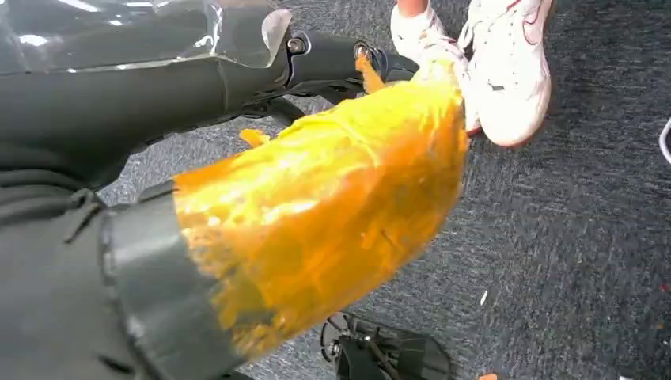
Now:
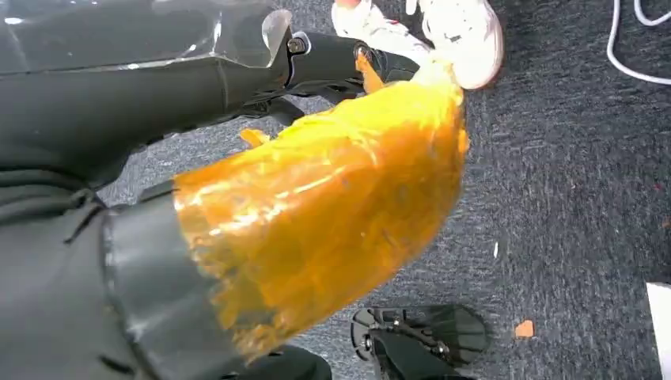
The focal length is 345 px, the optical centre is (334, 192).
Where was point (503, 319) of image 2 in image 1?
[470, 365]
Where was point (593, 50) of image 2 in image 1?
[645, 130]
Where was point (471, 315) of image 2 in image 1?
[441, 352]
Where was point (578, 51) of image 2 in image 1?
[630, 126]
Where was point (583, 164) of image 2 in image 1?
[597, 242]
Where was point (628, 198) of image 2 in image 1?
[630, 289]
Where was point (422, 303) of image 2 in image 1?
[397, 325]
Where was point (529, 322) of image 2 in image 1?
[494, 376]
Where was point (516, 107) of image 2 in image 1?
[548, 164]
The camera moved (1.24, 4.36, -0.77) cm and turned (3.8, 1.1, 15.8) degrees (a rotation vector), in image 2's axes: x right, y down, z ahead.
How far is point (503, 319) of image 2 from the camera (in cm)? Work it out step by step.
Match in image 1: (470, 365)
Lens distortion: small
Corrected for the turn = (470, 365) rotated by (-3.8, -1.1, -15.8) degrees = (513, 348)
Parallax in y = 348 - 319 = 29 px
Pixels from centre = 348 - 192 = 156 px
Depth = (focal length * move down - pixels from centre * move ahead) / parallax = (345 * 4.36 - 156 * (-0.77)) / 29 = (1504.2 - (-120.12)) / 29 = 1624.32 / 29 = 56.0 cm
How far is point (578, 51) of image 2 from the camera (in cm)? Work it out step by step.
Match in image 1: (630, 126)
Lens distortion: small
Corrected for the turn = (630, 126) rotated by (-3.8, -1.1, -15.8) degrees = (589, 76)
Parallax in y = 76 - 51 = 25 px
Pixels from centre = 76 - 192 = -116 px
Depth = (focal length * move down - pixels from centre * move ahead) / parallax = (345 * 4.36 - (-116) * (-0.77)) / 25 = (1504.2 - 89.32) / 25 = 1414.88 / 25 = 56.6 cm
